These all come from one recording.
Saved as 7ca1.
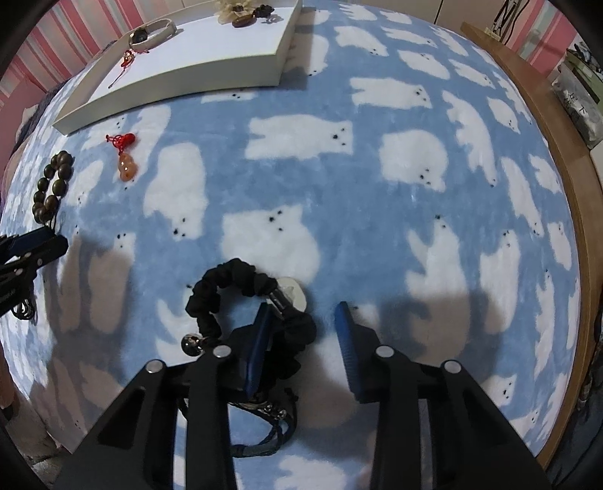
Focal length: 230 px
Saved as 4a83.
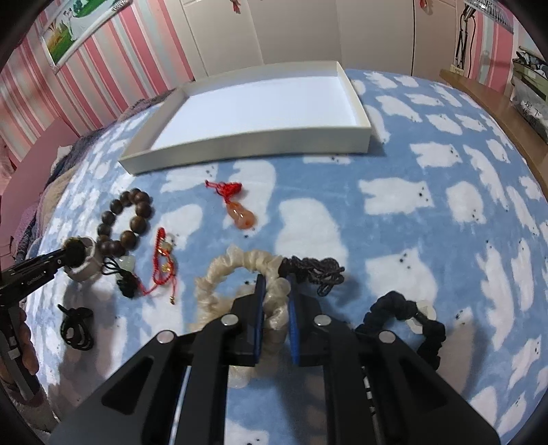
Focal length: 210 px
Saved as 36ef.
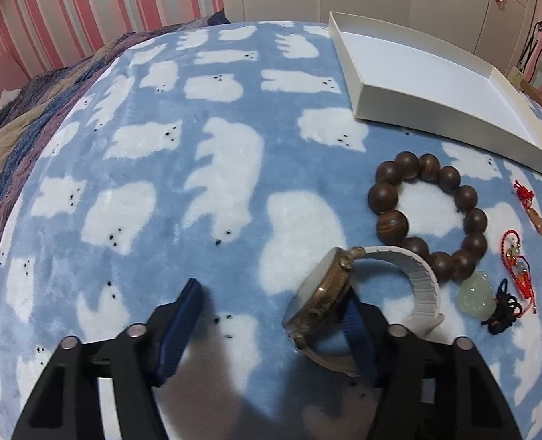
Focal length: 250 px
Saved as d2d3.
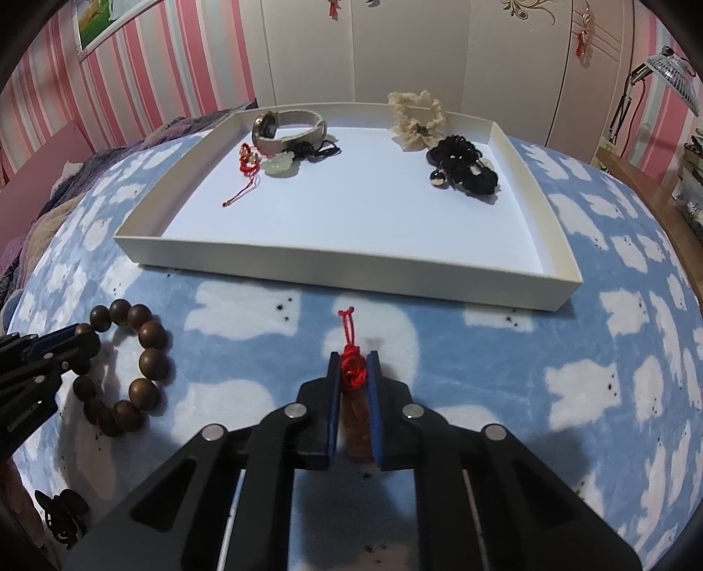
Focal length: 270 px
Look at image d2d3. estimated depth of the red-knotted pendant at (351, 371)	4.7 inches.
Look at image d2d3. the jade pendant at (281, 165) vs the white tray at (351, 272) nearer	The white tray.
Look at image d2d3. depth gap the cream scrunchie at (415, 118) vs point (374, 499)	6.1 inches.
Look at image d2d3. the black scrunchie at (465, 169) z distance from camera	7.8 inches.
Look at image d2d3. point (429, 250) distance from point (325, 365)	3.9 inches.
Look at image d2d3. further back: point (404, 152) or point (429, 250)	Point (404, 152).
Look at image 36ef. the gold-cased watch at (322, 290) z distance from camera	3.4 inches.
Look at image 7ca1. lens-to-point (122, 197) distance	5.6 inches.
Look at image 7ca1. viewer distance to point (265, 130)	5.9 inches.
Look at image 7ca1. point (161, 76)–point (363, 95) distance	7.0 inches.
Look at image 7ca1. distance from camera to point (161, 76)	5.2 inches.
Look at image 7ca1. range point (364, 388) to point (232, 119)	7.3 inches.
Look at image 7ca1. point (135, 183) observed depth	5.7 inches.
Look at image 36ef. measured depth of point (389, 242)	5.0 inches.
